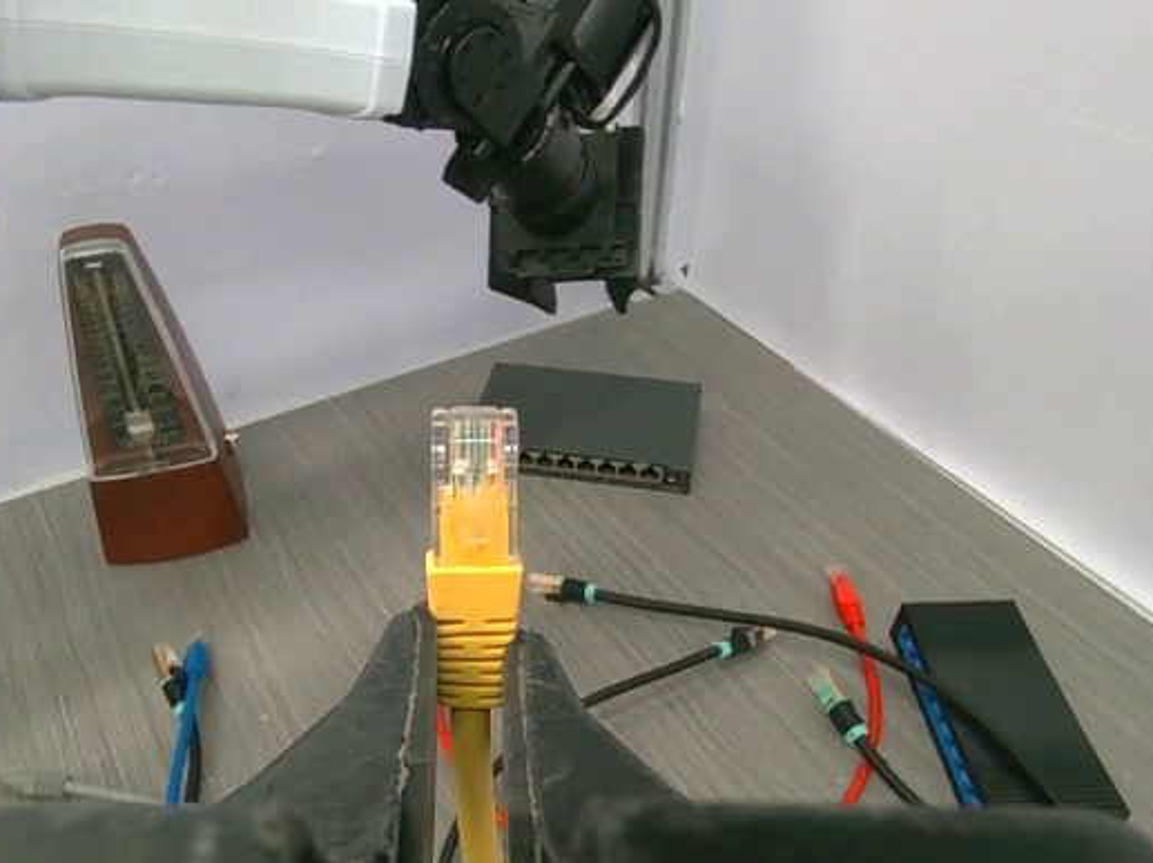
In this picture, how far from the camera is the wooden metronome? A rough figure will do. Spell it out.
Fifty-nine centimetres.
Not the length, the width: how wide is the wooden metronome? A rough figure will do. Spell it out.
Seven centimetres.
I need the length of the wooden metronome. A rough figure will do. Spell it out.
Twenty centimetres.
